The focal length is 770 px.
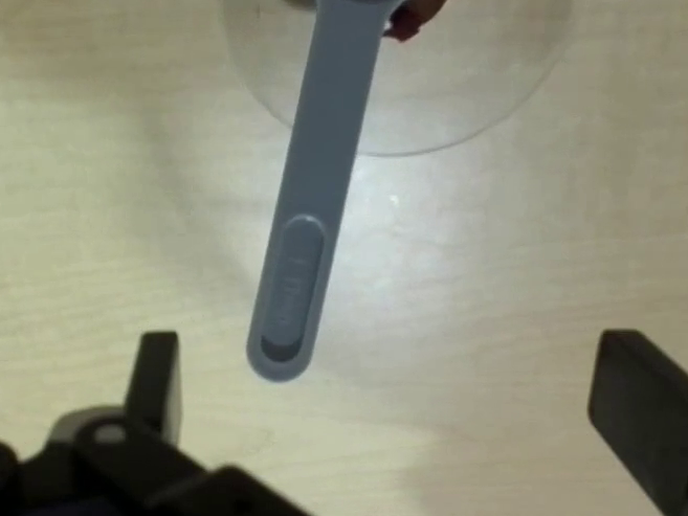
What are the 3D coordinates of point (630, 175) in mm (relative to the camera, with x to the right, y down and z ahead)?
(104, -30, 300)

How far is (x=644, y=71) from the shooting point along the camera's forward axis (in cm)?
27.7

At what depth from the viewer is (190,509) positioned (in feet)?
0.288

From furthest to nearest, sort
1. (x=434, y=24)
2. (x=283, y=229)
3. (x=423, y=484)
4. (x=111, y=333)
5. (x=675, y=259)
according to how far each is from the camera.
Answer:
(x=423, y=484) > (x=111, y=333) > (x=675, y=259) > (x=434, y=24) > (x=283, y=229)

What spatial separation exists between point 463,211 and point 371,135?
5.0cm

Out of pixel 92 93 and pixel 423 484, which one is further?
pixel 423 484

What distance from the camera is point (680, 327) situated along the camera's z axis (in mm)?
341

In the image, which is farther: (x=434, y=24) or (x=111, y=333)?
(x=111, y=333)

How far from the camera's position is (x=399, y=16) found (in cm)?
25.1

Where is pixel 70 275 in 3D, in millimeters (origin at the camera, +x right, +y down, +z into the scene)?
(-125, 8, 340)

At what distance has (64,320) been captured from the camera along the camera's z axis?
357 millimetres

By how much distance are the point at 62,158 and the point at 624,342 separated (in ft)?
0.759

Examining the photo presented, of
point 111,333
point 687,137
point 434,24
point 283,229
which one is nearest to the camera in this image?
point 283,229

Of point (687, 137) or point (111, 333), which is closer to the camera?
point (687, 137)

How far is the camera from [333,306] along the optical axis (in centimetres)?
34.4

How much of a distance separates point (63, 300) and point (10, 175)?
0.068 metres

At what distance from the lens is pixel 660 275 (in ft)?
1.070

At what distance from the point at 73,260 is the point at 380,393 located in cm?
15.8

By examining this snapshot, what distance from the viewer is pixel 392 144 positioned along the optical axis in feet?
0.971

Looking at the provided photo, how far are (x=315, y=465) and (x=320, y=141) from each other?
24.0cm

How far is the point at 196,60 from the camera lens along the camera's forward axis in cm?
27.9

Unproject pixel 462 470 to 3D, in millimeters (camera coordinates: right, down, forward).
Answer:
(60, 110, 404)

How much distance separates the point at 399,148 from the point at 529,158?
0.048m
